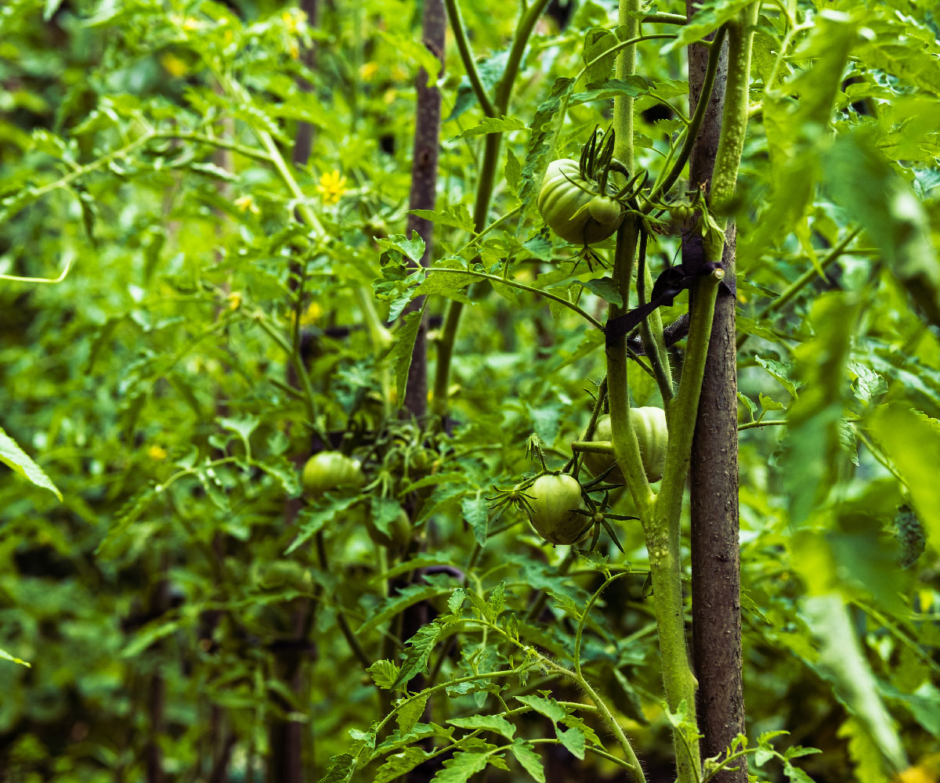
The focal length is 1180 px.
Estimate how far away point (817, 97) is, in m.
0.60
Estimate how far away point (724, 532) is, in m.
0.81
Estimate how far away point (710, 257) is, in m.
0.79
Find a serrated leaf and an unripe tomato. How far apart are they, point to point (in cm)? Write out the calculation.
Serrated leaf: pixel (405, 350), depth: about 86.0 cm
Unripe tomato: pixel (645, 439), depth: about 84.9 cm
Difference in the image plane: about 18.5 cm
Depth difference = 86.0 - 84.9 = 1.1 cm
Straight-line distance = sqrt(difference in the image plane^2 + depth difference^2) = sqrt(18.5^2 + 1.1^2) = 18.5 cm
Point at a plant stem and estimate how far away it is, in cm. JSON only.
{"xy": [692, 123], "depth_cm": 76.6}
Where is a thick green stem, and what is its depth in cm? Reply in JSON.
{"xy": [620, 375], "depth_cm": 81.1}
